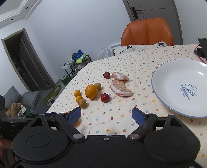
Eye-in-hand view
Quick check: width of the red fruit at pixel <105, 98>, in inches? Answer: Around 1.0 inches
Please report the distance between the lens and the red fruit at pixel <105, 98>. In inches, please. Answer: Around 10.2 inches
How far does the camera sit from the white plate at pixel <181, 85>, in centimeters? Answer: Around 19.4 centimeters
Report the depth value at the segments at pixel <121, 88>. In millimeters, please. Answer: Around 263 millimeters
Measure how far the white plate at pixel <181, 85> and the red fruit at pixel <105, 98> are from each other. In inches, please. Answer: Around 8.3 inches
